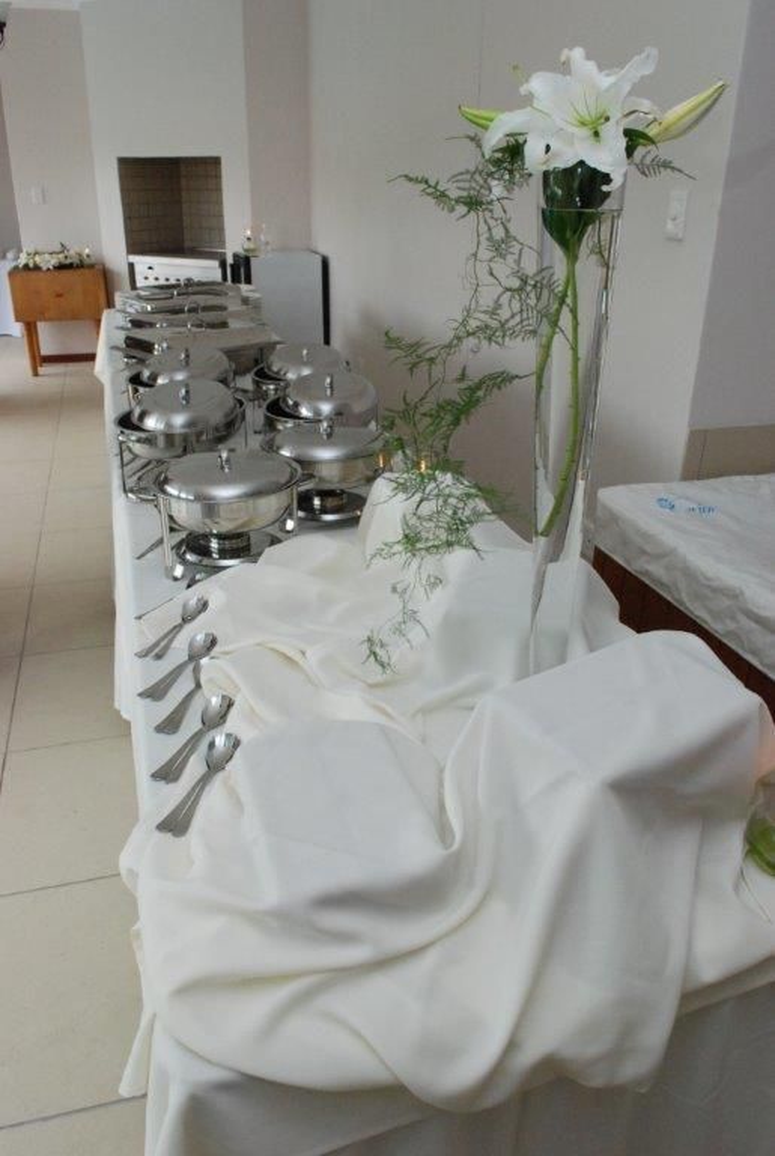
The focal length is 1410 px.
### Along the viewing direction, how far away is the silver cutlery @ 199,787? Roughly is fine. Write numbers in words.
Two hundred eighteen centimetres

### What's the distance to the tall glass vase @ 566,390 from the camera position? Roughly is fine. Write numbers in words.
Two hundred fourteen centimetres

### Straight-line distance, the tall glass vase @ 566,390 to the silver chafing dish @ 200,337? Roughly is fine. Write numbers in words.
Two hundred seventy-two centimetres

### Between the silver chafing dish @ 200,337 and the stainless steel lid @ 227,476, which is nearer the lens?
The stainless steel lid

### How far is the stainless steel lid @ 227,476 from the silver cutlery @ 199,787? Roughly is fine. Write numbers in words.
Ninety-three centimetres

